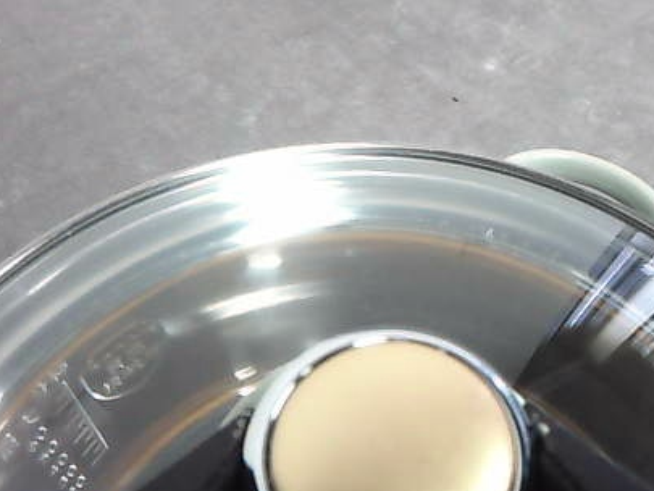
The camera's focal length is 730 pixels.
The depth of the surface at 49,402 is 0.16 metres.
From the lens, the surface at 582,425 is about 0.16 metres away.
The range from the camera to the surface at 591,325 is 0.16 metres.
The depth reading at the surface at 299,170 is 0.18 metres.
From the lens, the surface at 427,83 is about 0.45 metres away.
